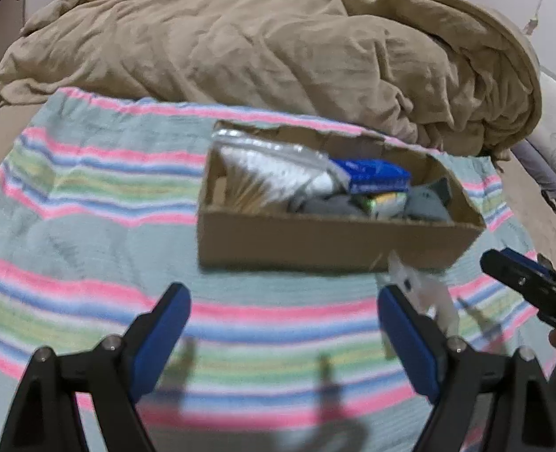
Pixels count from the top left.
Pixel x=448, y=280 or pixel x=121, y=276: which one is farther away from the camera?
Pixel x=448, y=280.
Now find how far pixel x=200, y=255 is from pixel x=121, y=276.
6.3 cm.
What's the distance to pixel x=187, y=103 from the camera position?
33.1 cm.
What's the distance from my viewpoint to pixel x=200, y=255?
19.7 cm.
